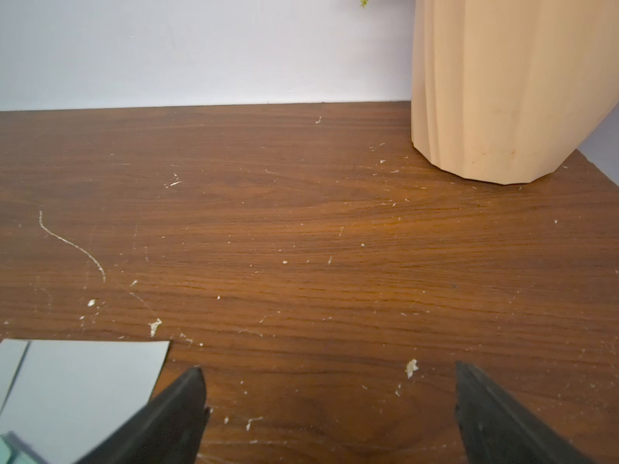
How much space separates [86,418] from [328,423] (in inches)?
5.29

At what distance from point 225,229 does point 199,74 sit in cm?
28.9

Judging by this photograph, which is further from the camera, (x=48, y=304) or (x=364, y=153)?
(x=364, y=153)

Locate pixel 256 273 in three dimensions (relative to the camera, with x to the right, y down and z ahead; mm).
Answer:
(-43, 33, 218)

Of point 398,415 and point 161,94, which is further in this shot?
point 161,94

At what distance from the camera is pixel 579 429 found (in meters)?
0.132

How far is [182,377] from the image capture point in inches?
3.64

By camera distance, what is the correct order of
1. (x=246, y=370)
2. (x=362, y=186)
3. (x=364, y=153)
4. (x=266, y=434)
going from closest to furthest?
(x=266, y=434), (x=246, y=370), (x=362, y=186), (x=364, y=153)

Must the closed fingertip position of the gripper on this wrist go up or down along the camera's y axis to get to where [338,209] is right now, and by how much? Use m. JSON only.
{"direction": "up", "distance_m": 0.073}

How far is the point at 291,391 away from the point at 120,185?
315 mm

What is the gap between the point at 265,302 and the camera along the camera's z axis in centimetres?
19.7

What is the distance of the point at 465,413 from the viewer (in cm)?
8.7

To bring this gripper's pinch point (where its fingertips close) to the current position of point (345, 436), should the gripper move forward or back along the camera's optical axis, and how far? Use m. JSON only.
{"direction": "forward", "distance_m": 0.041}

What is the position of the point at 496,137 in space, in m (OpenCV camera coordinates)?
(0.171, -0.081, 0.229)

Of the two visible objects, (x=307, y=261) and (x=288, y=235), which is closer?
(x=307, y=261)

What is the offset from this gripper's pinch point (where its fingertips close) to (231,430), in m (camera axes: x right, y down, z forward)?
(-0.047, 0.049, 0.046)

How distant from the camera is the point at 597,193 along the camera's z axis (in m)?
0.270

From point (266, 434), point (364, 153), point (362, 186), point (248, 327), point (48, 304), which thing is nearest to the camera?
point (266, 434)

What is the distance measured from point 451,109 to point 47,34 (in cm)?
58.0

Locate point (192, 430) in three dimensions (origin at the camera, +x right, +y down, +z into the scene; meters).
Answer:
(-0.037, 0.058, 0.083)

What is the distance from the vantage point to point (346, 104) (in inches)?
16.32

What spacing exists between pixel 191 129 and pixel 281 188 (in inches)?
7.97

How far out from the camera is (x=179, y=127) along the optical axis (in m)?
0.410

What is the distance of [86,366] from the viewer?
0.170m

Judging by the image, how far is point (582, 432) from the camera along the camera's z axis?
13.1cm

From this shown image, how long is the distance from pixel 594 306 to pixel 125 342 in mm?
337

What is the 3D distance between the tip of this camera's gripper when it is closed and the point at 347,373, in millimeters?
73
